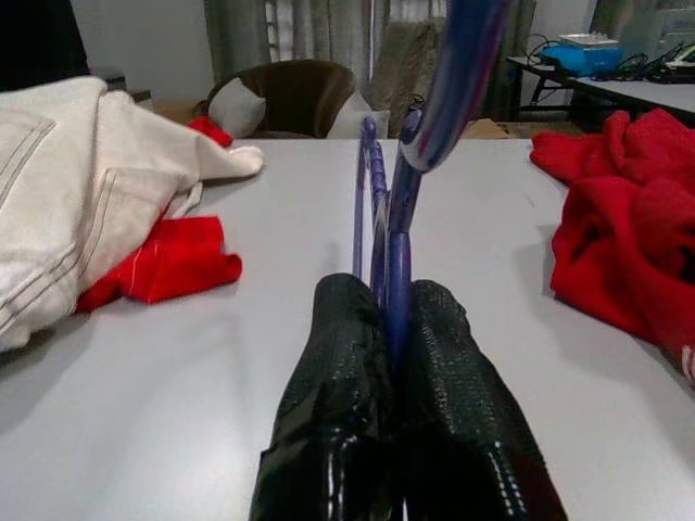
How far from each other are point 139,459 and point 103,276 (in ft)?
0.465

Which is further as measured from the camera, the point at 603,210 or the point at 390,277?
the point at 603,210

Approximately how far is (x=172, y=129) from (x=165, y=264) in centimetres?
19.8

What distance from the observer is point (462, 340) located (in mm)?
72

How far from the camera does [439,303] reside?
0.079 metres

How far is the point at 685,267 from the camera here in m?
0.232

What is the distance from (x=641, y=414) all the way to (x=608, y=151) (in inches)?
13.86

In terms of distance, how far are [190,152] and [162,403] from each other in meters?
0.293

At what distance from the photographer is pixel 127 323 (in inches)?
10.53

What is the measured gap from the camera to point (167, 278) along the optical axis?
0.290 meters

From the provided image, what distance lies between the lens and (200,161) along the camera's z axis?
45.0cm

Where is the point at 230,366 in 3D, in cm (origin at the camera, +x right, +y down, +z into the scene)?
(-6.0, 6.0, 23.3)

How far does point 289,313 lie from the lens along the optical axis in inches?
10.82

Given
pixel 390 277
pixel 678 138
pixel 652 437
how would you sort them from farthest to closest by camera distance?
pixel 678 138, pixel 652 437, pixel 390 277

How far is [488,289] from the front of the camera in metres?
0.293

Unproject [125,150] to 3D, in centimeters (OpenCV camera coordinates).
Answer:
(-18.1, -8.4, 36.5)

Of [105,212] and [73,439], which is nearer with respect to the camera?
[73,439]
